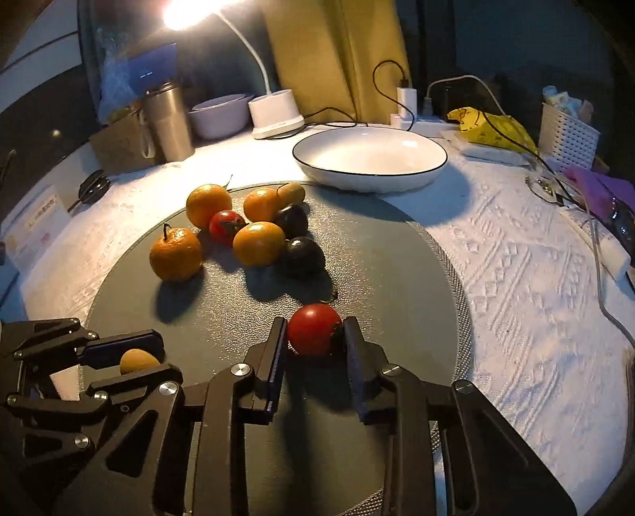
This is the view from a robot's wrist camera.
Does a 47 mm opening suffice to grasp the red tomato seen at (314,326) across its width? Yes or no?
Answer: Yes.
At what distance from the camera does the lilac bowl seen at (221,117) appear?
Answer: 40.0 cm.
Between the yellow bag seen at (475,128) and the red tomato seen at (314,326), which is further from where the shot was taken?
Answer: The yellow bag.
